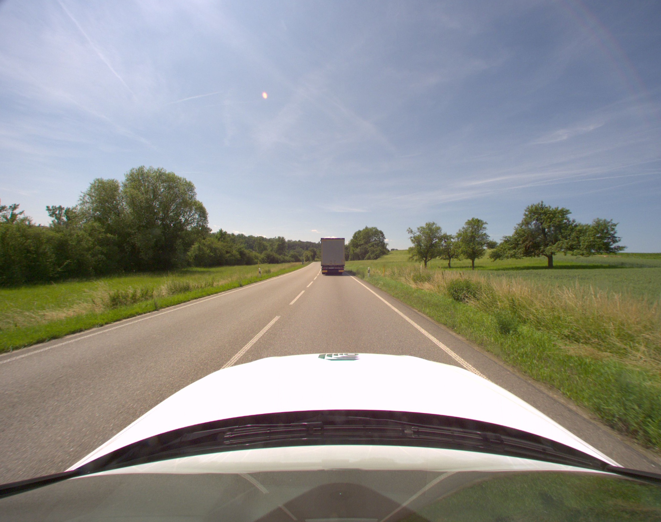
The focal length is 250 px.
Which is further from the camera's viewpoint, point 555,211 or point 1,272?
point 555,211

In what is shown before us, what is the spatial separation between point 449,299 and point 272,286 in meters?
10.1

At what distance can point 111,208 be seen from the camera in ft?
97.6

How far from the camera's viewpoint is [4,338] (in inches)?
185

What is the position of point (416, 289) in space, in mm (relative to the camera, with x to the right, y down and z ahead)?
(3938, 1425, 11991)

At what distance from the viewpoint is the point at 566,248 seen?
24225 millimetres

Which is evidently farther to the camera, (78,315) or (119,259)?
(119,259)

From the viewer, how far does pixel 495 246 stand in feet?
103

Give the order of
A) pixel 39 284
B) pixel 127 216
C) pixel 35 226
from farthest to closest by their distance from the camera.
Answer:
pixel 127 216 > pixel 35 226 > pixel 39 284

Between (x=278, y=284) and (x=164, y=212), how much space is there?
3007cm

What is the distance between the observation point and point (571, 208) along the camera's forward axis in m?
27.1

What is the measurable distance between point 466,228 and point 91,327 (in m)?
32.9

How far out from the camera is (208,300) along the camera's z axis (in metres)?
9.73

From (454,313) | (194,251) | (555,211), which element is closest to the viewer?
(454,313)

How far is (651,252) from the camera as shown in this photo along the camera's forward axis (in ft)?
161

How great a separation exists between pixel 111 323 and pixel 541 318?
1003cm

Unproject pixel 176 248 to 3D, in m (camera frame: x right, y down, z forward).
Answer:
(-22.44, -1.55, 34.99)

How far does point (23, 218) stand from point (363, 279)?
2996 cm

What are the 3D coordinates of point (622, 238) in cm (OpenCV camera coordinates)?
(2788, -199, 2403)

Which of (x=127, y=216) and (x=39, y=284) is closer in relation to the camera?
(x=39, y=284)

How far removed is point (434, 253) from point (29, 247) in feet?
129

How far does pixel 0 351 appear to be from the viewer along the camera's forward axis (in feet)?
13.9

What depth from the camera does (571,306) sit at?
16.0ft
